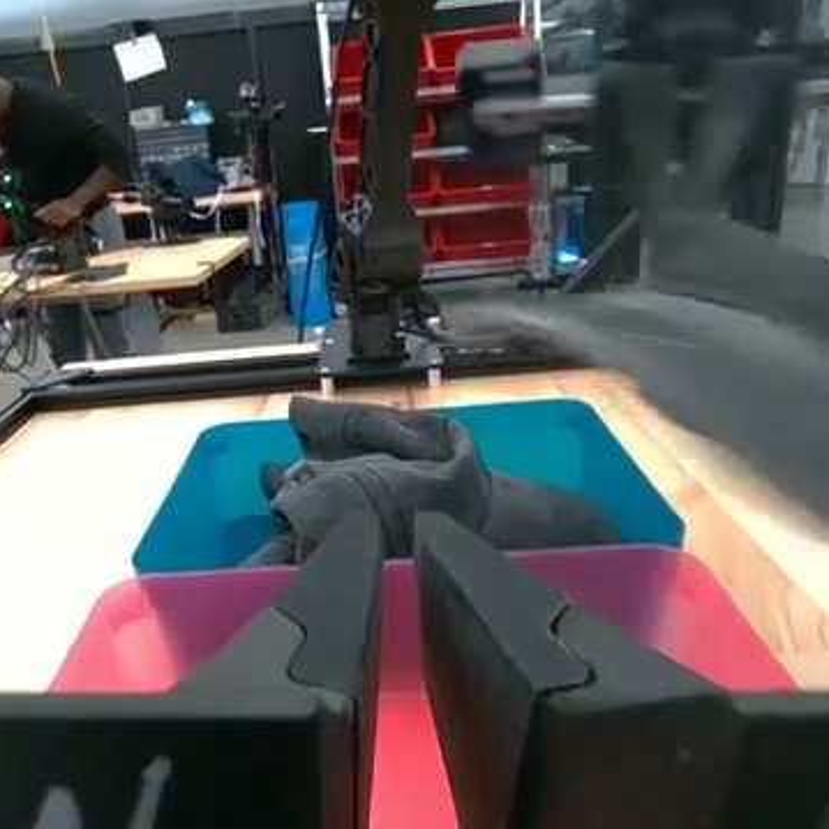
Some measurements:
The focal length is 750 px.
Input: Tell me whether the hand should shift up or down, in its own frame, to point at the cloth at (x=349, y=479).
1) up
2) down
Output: 2
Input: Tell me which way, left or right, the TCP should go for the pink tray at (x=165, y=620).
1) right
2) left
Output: 2
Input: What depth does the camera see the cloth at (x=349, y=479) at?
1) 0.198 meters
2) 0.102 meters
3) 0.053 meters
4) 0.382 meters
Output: 4
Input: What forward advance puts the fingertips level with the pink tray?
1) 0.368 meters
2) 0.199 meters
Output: 2
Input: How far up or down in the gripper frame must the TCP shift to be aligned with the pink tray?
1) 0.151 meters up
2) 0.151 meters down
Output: 2
